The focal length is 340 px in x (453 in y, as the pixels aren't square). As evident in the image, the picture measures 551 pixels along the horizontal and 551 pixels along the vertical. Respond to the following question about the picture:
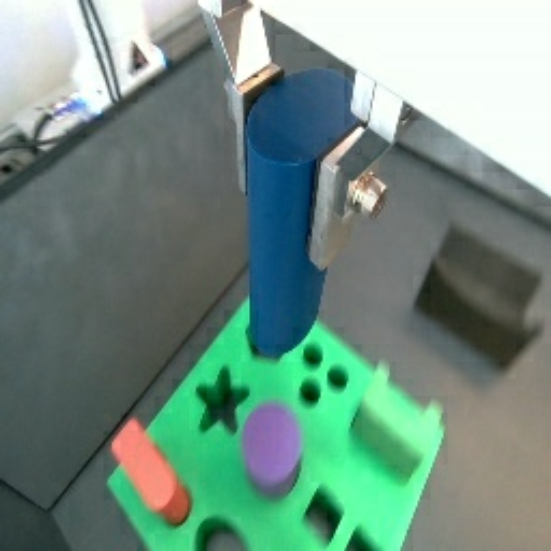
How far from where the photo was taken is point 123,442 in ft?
0.91

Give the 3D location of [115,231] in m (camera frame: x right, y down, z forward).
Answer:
(-0.176, -0.040, 0.384)

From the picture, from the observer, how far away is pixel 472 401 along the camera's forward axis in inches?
15.27

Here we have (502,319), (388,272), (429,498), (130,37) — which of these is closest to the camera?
(429,498)

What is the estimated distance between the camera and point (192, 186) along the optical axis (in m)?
0.44

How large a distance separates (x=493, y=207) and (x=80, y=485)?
0.64 meters

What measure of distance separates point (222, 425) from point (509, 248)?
17.81 inches

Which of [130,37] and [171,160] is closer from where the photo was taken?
[171,160]

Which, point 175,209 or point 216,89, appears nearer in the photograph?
point 175,209

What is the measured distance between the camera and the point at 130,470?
0.27m

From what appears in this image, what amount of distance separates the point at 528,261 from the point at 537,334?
0.545ft

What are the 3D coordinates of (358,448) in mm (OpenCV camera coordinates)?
(85, 122, 320)

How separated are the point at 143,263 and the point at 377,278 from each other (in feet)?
1.02

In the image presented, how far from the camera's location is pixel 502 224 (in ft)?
1.68

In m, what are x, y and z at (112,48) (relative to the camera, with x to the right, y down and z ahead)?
(-0.236, -0.261, 0.505)

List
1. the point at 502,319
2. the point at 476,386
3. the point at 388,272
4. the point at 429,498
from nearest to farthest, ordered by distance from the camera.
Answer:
1. the point at 429,498
2. the point at 502,319
3. the point at 476,386
4. the point at 388,272

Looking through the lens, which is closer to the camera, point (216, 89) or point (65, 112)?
point (216, 89)

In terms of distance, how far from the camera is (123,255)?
1.277ft

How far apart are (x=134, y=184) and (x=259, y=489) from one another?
288 mm

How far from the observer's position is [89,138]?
36.9cm

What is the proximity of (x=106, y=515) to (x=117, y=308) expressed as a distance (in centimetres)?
16.3

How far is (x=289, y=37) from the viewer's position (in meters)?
0.53

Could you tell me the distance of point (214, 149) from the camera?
45.5cm
